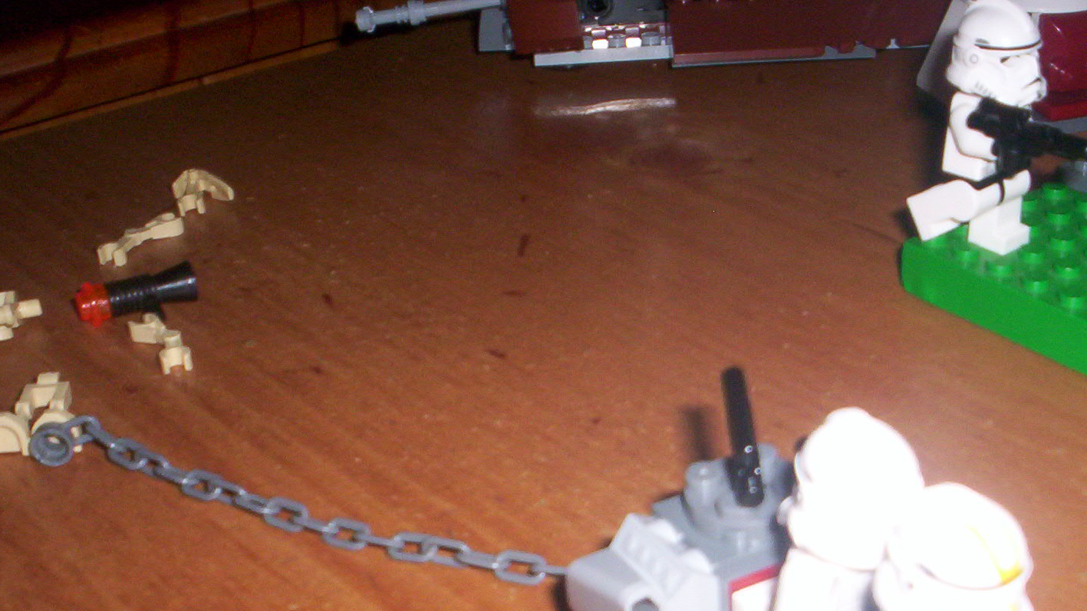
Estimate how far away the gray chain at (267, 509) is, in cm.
25.3
